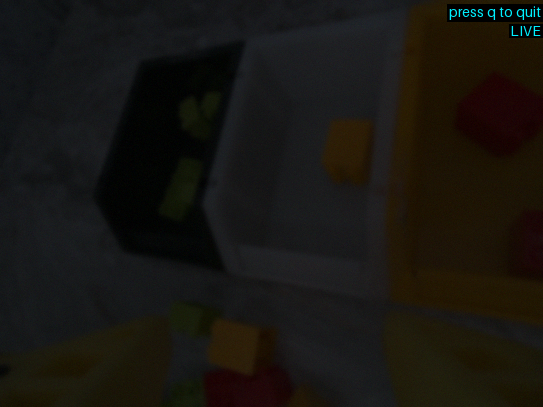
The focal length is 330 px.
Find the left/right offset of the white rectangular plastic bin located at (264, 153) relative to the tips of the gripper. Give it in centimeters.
left 0.7
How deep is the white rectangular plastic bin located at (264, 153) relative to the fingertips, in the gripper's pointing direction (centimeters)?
20.4
